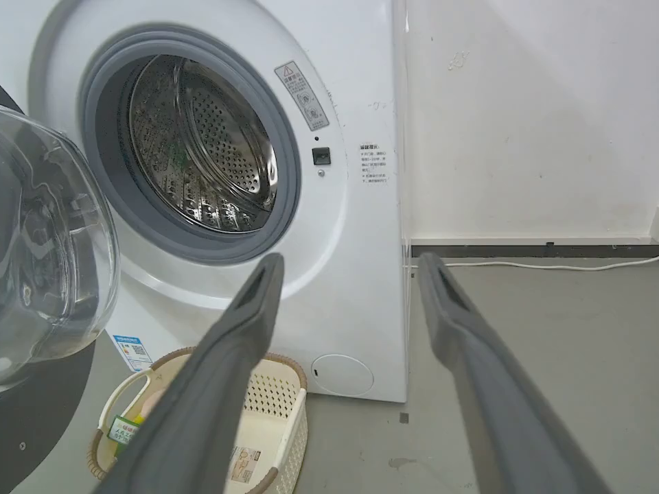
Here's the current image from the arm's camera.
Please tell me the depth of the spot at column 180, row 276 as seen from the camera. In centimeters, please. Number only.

59.4

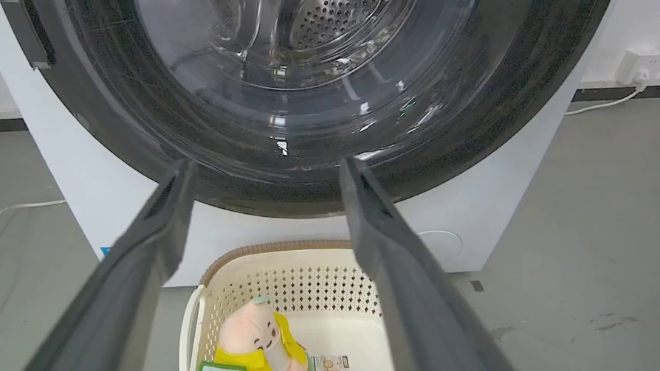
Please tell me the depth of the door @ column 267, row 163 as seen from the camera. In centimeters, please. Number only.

38.8

